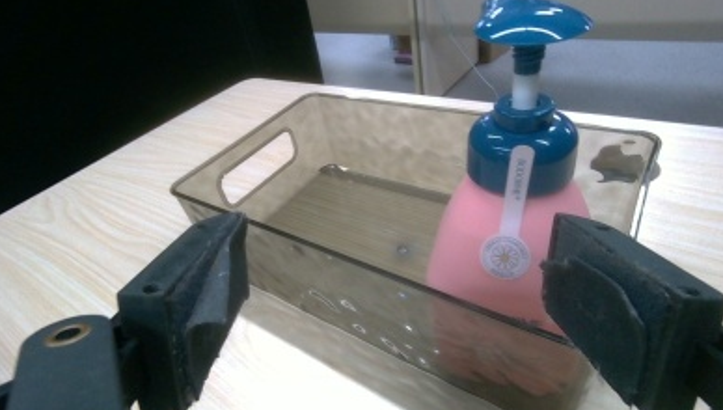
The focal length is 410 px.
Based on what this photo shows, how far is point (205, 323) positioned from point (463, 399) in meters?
0.173

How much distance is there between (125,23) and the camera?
910 mm

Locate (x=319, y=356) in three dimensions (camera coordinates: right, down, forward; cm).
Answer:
(-2.5, 9.0, 23.9)

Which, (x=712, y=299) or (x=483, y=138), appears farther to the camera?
(x=483, y=138)

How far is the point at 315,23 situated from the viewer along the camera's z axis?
6.188ft

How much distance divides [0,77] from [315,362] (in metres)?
0.834

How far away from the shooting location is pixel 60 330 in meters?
0.060

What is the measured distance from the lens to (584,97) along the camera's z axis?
1.679 m

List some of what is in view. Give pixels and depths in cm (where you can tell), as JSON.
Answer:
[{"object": "smoky clear plastic bin", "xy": [241, 183]}, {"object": "pink soap bottle", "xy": [504, 243], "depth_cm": 14.9}]

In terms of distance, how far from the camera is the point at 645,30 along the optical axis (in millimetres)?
1242

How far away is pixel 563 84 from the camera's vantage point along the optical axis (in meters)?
1.793

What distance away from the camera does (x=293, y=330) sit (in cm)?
25.7

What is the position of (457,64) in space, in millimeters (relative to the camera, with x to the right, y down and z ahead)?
(422, -620, 1788)

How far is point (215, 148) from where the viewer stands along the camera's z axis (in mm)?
479

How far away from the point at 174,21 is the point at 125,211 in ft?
2.738

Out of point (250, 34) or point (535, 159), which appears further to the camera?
point (250, 34)

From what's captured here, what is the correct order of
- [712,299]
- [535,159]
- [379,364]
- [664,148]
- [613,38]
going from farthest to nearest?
[613,38] → [664,148] → [379,364] → [535,159] → [712,299]

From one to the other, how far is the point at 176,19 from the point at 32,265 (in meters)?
0.890
